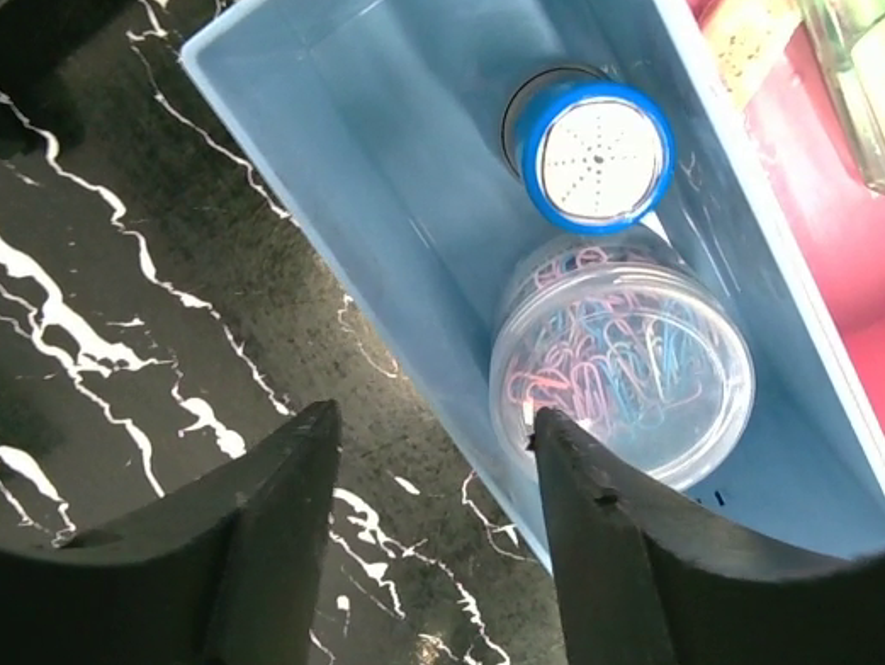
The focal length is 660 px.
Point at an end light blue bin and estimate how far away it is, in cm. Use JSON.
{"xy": [326, 102], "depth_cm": 17.0}
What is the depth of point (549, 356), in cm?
15.4
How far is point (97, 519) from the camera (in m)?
0.238
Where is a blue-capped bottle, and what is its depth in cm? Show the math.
Pixel: (597, 152)
Endpoints: (515, 156), (675, 156)
Apparent span = 675 - 515 = 160 px
Real span ≈ 2.8 cm
Distance = focal length * real span / apparent span = 660 * 2.8 / 160 = 11.5 cm
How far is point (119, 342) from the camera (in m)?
0.211
